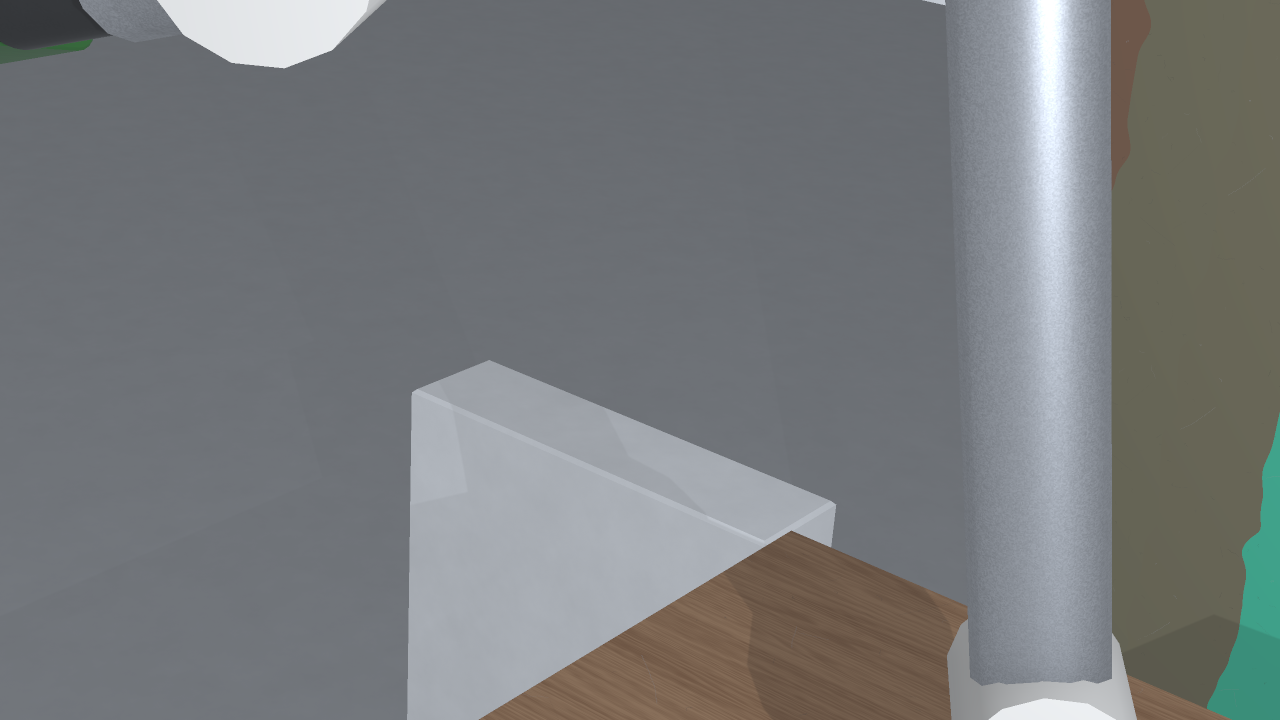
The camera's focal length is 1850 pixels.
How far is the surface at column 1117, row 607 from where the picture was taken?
1.32 m
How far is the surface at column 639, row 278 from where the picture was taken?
3.48 m
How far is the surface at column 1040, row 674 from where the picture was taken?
0.70 m
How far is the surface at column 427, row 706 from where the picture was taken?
1.99 m
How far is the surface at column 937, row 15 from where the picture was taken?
5.66 m
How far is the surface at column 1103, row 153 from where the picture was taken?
0.63 m
